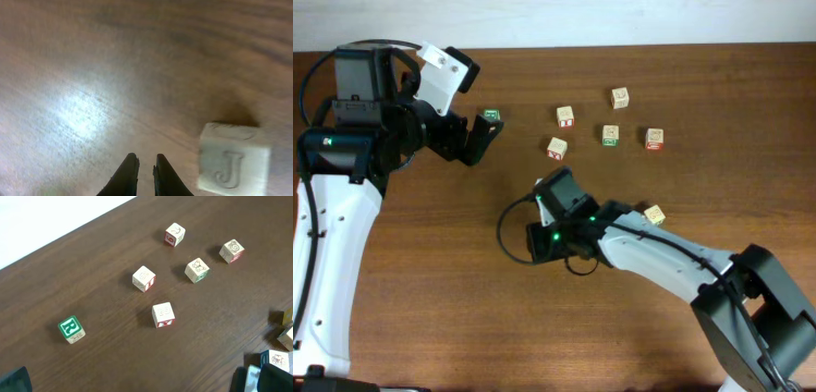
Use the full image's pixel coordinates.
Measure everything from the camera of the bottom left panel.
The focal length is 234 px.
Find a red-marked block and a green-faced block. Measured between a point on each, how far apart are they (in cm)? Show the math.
Red-marked block: pixel (162, 315), depth ≈ 38.8 cm
Green-faced block: pixel (71, 327), depth ≈ 37.2 cm
Gap across the image ≈ 14.9 cm
Depth gap = 38.8 − 37.2 = 1.6 cm
Distance = √(gap across the image² + depth gap²) = √(14.9² + 1.6²) = 15.0 cm
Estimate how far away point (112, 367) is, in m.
0.376
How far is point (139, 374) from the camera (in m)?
0.373
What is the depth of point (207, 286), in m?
0.452
